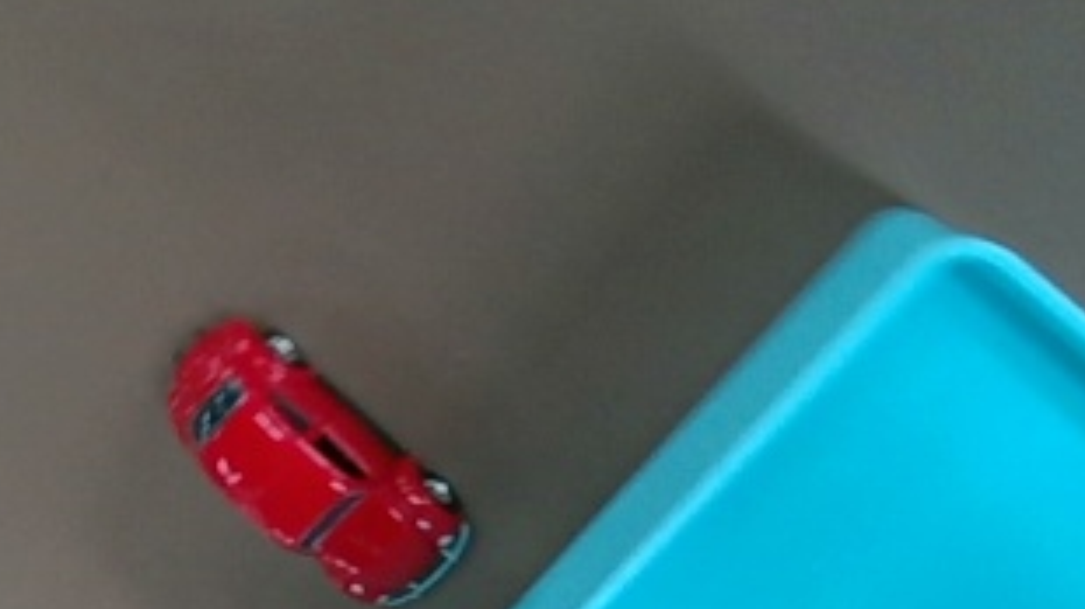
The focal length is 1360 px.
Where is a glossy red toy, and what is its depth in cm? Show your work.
Pixel: (341, 495)
Endpoints: (183, 351), (435, 580)
Size in the image = sqrt((435 - 183)^2 + (580 - 351)^2) = 341 px
True size ≈ 10.2 cm
Depth = focal length * true size / size in the image = 1360 * 10.2 / 341 = 40.7 cm
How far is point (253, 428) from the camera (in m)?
0.39
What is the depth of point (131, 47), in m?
0.39
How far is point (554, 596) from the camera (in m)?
0.36
